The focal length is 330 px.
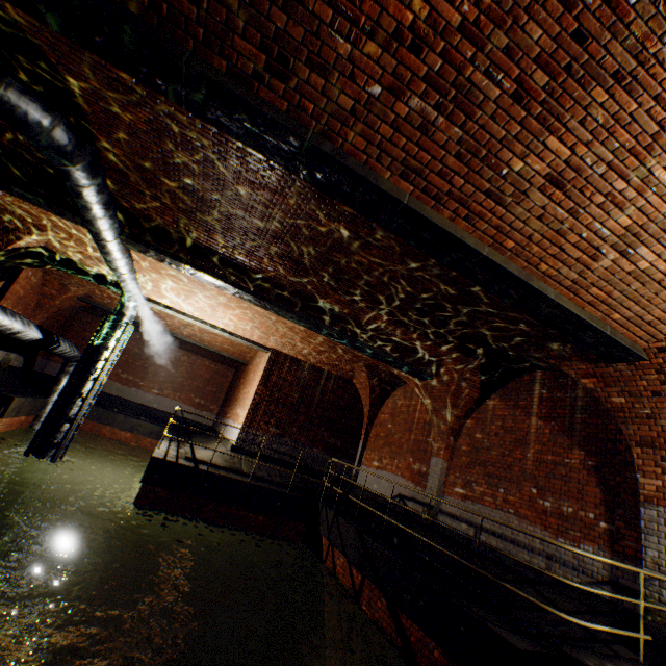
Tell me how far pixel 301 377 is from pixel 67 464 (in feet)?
41.1

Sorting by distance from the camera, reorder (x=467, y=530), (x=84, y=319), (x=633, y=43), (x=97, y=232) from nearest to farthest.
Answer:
(x=633, y=43) → (x=97, y=232) → (x=467, y=530) → (x=84, y=319)

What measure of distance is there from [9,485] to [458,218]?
12.8 metres

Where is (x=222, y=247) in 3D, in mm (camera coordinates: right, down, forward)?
(-2310, -1790, 6941)

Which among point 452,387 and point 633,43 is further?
point 452,387

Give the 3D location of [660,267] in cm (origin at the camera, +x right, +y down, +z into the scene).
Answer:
(391, -78, 398)

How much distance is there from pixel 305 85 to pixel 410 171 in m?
1.32

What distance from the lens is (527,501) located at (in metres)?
7.10

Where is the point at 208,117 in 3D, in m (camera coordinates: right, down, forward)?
(-1.31, -2.28, 3.51)

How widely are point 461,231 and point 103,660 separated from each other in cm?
1156

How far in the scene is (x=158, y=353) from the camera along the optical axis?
2030cm

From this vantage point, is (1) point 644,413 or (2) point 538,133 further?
(1) point 644,413

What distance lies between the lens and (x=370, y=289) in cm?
693

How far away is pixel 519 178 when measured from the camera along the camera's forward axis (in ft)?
11.3

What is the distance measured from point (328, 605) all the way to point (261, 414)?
20.2 ft

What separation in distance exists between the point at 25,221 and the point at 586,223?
12759mm

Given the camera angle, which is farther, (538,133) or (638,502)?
(638,502)

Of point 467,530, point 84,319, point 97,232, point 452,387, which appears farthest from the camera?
point 84,319

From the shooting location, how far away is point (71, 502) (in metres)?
15.5

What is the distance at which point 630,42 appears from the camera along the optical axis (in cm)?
238

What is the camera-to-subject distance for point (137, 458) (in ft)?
55.8

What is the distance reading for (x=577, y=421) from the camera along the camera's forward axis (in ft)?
22.5

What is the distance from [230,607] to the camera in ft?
29.2
